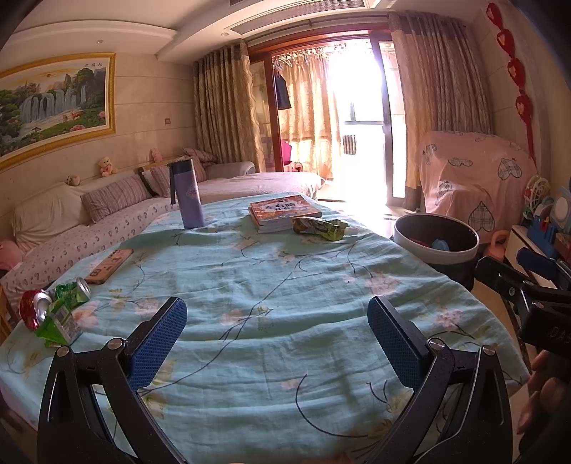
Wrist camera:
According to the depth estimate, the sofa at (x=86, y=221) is one thousand four hundred seventy-nine millimetres from the camera.
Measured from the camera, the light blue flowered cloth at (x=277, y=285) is three hundred twenty-five millimetres away.
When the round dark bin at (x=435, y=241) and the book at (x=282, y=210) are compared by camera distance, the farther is the book.
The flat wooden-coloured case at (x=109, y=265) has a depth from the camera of four hundred nineteen millimetres.
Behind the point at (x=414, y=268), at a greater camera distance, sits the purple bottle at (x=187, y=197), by two hundred forty-six millimetres.
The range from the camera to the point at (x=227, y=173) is two thousand five hundred eighteen millimetres.
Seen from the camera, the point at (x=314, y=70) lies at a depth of three thousand forty millimetres.
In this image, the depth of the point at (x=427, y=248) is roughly three hundred thirteen millimetres.
